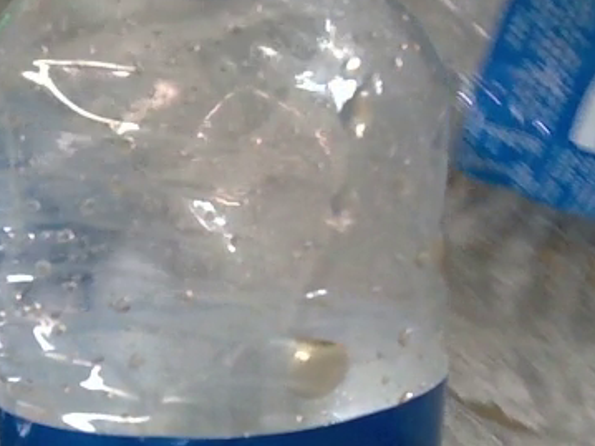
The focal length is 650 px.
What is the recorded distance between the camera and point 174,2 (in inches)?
2.43

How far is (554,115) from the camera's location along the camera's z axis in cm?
15.2

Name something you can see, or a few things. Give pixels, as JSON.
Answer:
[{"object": "clear bottle", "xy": [203, 221]}]

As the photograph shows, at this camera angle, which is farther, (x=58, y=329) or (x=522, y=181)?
(x=522, y=181)

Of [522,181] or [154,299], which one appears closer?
[154,299]

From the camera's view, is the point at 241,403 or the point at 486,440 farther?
the point at 486,440

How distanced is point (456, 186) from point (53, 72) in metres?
0.17

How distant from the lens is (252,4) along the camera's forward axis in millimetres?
62

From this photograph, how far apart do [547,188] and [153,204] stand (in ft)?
0.44

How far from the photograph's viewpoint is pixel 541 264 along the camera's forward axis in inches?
7.88

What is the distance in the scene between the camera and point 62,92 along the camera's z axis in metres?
0.06

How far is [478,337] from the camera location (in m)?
0.20

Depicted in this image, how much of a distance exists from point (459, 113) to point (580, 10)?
33mm

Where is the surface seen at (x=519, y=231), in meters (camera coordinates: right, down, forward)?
(0.066, 0.003, 0.204)

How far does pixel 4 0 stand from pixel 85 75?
210mm

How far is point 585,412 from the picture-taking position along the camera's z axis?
0.19m

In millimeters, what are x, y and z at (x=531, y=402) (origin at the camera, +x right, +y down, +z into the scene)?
(66, 51, 192)

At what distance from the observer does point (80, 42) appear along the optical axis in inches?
2.38
